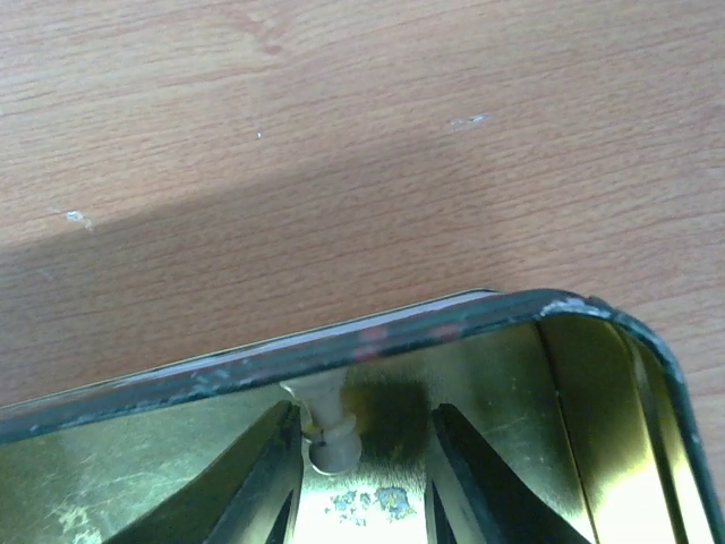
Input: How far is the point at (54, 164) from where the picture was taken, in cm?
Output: 11.7
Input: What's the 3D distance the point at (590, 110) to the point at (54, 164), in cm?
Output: 13.9
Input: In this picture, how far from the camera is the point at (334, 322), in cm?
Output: 11.0
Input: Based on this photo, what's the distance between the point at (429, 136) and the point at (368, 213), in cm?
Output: 2.4
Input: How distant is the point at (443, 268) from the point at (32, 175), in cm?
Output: 11.2
